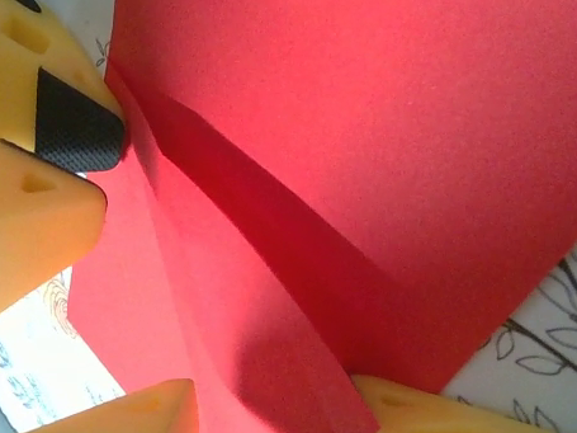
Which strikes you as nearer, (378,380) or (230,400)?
(378,380)

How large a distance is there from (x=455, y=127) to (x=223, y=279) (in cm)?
5.6

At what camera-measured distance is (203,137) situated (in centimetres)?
10.0

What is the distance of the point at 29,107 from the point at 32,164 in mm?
28

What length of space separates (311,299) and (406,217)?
0.025 metres

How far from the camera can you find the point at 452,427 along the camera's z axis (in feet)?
0.236

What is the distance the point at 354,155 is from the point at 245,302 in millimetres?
39

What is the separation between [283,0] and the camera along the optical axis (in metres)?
0.080

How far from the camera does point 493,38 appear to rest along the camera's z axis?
0.063m

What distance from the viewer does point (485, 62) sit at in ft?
0.212

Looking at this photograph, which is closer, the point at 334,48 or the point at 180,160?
the point at 334,48

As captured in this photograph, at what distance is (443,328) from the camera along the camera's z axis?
78 mm

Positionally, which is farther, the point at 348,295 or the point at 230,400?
the point at 230,400

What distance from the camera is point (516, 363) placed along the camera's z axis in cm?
7.3

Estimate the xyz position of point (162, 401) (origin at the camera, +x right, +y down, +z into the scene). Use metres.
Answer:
(-0.020, 0.030, 0.078)

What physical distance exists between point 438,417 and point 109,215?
9.5 cm

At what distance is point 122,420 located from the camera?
2.83 inches

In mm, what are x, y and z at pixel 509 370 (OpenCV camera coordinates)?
(32, 23, 74)

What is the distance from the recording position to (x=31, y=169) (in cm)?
8.4

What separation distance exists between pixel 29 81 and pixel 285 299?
0.230 feet

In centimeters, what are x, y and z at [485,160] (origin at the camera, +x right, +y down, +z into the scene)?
(2.6, -0.8, 6.8)
